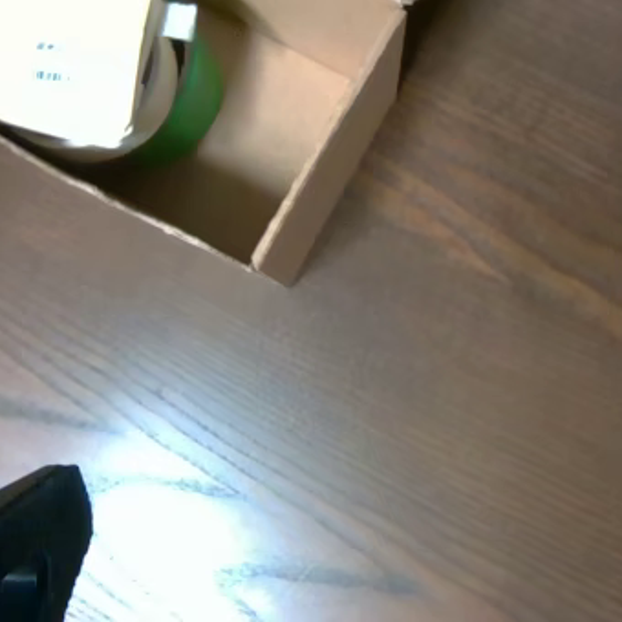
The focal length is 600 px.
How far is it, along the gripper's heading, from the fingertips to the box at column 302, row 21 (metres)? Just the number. 0.270
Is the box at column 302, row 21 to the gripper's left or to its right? left
